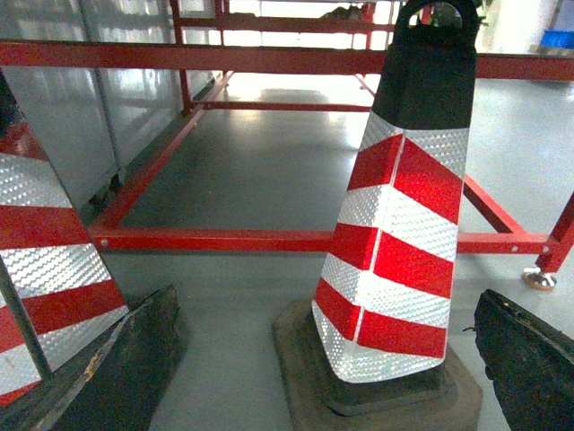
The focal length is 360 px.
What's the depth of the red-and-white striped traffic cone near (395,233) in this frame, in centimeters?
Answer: 49.6 centimeters from the camera.
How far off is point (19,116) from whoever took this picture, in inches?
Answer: I'd estimate 18.3 inches.
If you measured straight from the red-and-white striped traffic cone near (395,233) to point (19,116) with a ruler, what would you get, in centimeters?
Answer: Around 51.4 centimeters.
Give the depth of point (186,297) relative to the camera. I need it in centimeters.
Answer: Roughly 90.3 centimeters.
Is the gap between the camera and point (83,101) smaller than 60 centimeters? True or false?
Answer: False
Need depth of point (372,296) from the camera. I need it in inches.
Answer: It's about 21.1 inches away.
